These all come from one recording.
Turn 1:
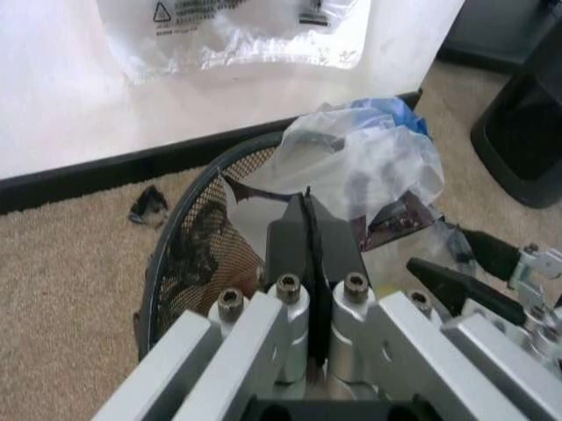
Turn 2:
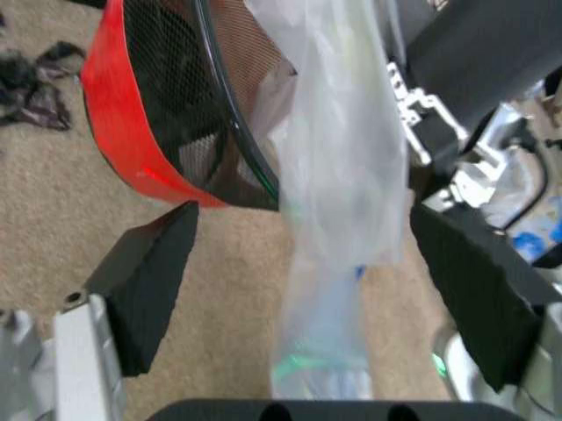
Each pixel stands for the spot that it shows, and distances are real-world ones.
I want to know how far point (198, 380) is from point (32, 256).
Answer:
My estimate is 22.3 centimetres.
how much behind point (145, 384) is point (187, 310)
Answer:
5.7 centimetres, approximately.
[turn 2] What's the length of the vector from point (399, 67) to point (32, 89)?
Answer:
Straight line: 44.7 centimetres.
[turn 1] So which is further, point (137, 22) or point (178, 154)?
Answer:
Point (178, 154), it's more distant.
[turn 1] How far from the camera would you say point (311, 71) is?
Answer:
Approximately 51.3 centimetres.
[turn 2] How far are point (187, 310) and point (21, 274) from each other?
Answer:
That's roughly 18.4 centimetres.
